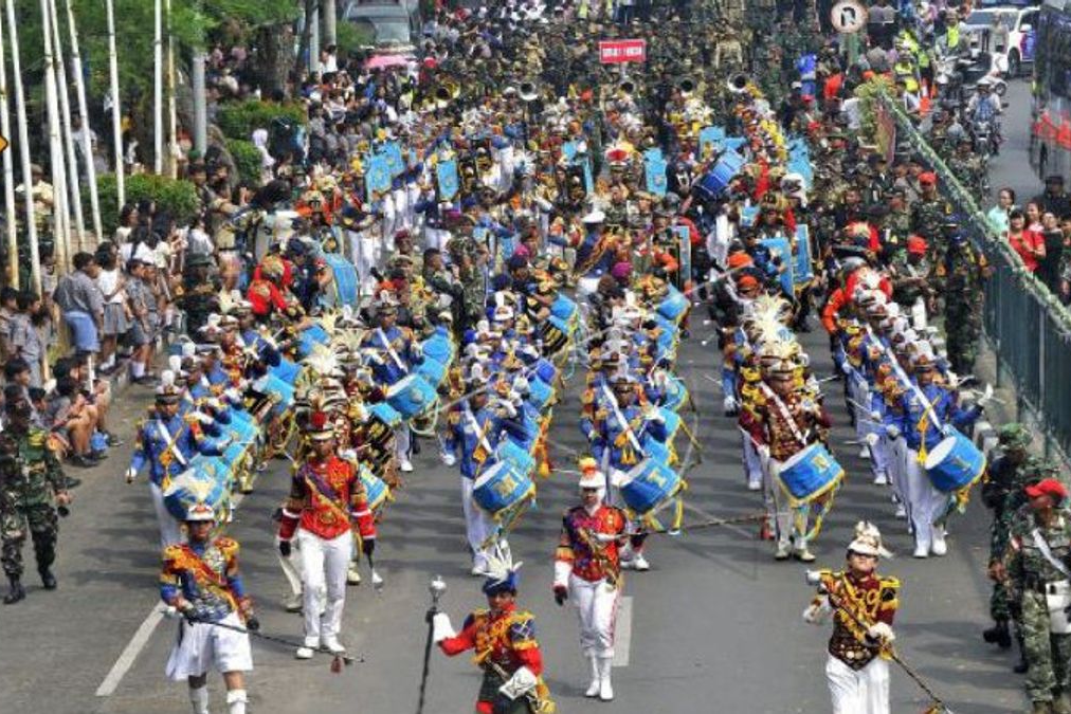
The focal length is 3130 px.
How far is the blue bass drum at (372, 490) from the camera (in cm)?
2418.8
